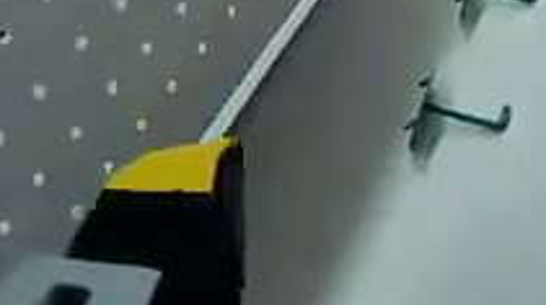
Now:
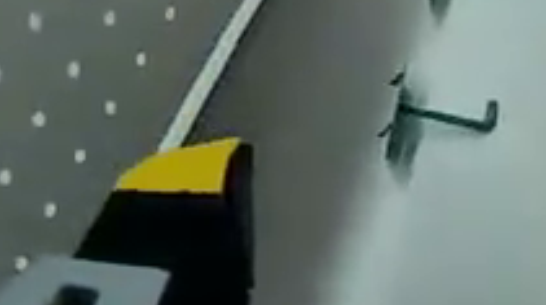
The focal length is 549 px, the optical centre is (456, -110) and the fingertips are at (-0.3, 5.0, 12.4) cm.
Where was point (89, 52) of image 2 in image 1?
[127, 74]
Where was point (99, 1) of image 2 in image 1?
[139, 31]
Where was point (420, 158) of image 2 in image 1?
[439, 153]
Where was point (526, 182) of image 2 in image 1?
[540, 184]
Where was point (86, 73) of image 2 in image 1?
[123, 92]
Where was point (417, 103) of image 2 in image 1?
[441, 103]
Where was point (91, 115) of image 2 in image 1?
[124, 131]
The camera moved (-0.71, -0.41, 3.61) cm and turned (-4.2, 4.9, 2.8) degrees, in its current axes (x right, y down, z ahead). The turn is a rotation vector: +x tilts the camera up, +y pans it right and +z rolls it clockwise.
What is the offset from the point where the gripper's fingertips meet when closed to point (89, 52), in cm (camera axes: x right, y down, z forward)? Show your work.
Match in image 1: (127, 74)
Lens distortion: too large to triangulate
Depth ≈ 16.1 cm
Right of the camera ≈ -13.4 cm
Down from the camera ≈ 6.0 cm
From the fingertips = (right, down, depth) - fingertips = (-13.4, 6.0, 16.1) - (-0.3, 5.0, 12.4) = (-13.1, 1.0, 3.7) cm
Between the fingers? no
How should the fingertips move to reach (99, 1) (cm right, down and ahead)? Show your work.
Match in image 1: (139, 31)
Lens distortion: too large to triangulate
Depth ≈ 16.8 cm
Right of the camera ≈ -13.1 cm
Down from the camera ≈ 4.1 cm
From the fingertips = (right, down, depth) - fingertips = (-13.1, 4.1, 16.8) - (-0.3, 5.0, 12.4) = (-12.8, -0.9, 4.4) cm
Between the fingers? no
